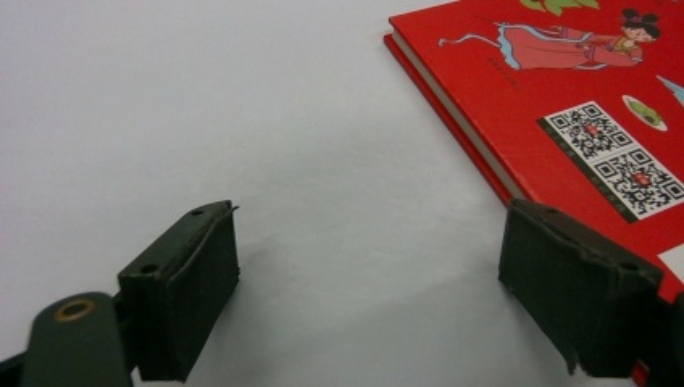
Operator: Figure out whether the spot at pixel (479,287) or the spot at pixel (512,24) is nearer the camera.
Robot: Going with the spot at pixel (479,287).
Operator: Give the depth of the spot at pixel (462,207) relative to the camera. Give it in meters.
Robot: Roughly 0.114 m.
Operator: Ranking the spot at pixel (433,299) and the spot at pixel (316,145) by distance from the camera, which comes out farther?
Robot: It's the spot at pixel (316,145).
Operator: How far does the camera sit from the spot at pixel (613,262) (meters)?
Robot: Somewhere near 0.059 m.
